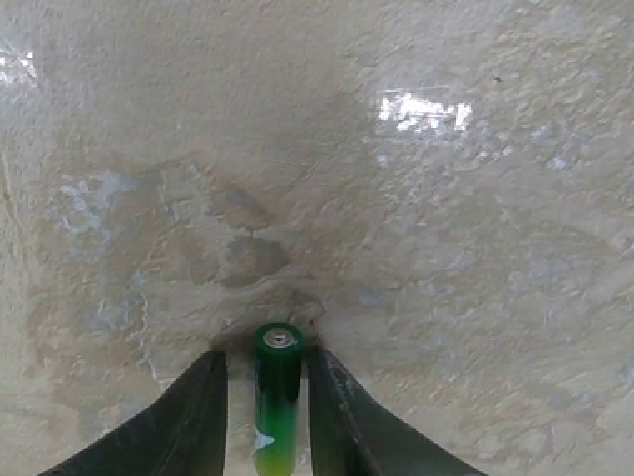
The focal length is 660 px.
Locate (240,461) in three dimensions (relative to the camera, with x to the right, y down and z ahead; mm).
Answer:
(-20, 58, 166)

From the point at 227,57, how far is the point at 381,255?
0.05 m

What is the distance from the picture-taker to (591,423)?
167mm

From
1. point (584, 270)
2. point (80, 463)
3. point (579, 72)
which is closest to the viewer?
point (80, 463)

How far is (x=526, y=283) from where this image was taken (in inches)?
5.58

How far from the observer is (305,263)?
135mm

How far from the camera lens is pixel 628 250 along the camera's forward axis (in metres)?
0.14

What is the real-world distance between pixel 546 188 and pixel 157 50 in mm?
77

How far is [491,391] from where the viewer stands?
15.9 cm

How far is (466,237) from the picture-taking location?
13.4cm

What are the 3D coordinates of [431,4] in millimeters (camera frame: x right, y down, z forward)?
(18, -38, 110)

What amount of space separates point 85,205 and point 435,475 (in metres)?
0.08

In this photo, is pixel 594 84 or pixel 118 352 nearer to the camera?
pixel 594 84

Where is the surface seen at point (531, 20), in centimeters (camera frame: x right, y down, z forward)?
(3.5, -3.6, 11.3)

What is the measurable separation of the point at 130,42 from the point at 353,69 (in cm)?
3.8

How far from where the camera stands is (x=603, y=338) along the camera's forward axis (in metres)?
0.15

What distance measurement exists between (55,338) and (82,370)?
11mm

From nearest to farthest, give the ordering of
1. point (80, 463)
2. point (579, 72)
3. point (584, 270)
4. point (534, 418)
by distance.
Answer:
1. point (80, 463)
2. point (579, 72)
3. point (584, 270)
4. point (534, 418)

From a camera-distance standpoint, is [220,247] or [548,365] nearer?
[220,247]

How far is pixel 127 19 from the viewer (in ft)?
0.35

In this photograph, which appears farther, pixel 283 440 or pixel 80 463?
pixel 283 440

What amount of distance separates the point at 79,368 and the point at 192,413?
0.191 feet

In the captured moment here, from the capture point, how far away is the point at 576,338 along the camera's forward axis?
0.497 ft
